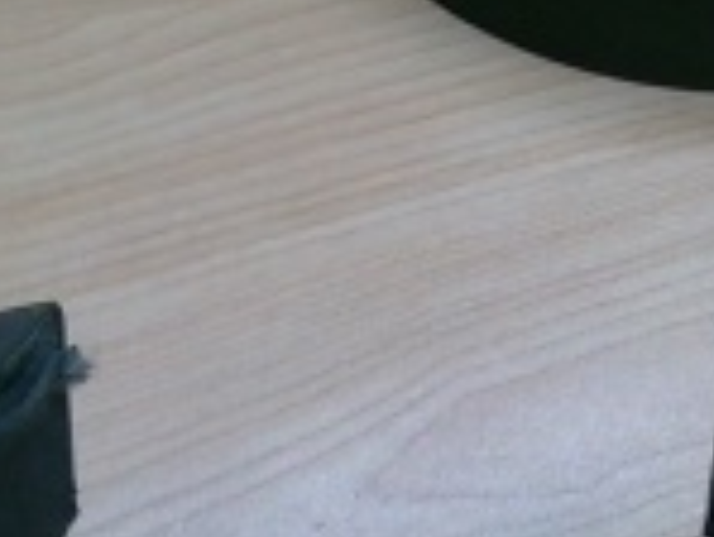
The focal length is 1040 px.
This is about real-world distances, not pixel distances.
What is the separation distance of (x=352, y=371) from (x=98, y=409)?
42 millimetres

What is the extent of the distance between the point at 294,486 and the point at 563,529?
4.1cm

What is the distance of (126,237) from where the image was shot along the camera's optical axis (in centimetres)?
18.8

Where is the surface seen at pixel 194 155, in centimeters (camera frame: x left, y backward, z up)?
(3.2, -20.5, 2.2)

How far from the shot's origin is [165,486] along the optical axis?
155 mm

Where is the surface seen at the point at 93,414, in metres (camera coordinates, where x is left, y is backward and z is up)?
(0.042, -0.162, -0.023)

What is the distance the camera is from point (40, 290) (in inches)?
7.00

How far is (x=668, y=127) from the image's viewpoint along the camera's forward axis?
0.226 meters

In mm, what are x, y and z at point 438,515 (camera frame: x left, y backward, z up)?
(-12, -158, -38)

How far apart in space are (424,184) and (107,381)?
75 mm

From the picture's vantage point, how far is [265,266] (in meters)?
0.188

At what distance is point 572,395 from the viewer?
17.6cm

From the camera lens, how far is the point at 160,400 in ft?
0.543

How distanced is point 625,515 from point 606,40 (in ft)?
0.368

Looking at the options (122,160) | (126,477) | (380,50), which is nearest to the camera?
(126,477)

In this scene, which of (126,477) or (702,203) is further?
(702,203)

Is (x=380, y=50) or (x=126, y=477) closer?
(x=126, y=477)

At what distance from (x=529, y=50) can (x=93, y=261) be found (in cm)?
11.2

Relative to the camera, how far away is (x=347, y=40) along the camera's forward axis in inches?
9.23

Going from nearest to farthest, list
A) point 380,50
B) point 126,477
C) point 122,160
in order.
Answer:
point 126,477 → point 122,160 → point 380,50

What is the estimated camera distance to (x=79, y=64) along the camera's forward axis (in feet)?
0.720
